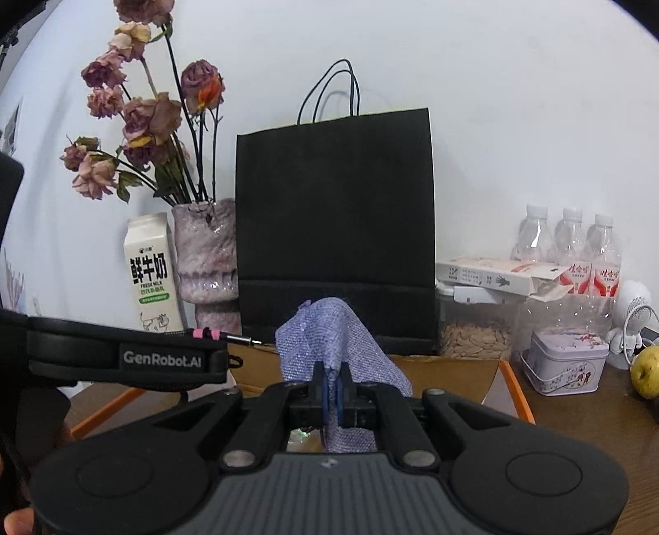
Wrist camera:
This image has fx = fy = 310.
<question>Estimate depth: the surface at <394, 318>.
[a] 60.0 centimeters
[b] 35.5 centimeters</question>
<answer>[b]</answer>
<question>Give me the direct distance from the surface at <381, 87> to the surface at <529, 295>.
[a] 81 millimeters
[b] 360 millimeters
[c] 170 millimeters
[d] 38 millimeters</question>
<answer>[b]</answer>
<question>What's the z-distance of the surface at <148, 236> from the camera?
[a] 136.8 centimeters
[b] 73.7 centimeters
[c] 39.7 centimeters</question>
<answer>[c]</answer>
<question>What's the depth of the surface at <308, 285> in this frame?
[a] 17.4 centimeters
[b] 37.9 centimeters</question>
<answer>[b]</answer>
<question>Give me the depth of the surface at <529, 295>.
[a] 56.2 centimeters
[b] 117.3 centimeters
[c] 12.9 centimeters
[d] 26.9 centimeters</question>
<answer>[d]</answer>
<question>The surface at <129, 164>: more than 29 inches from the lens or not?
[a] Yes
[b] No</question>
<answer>[b]</answer>
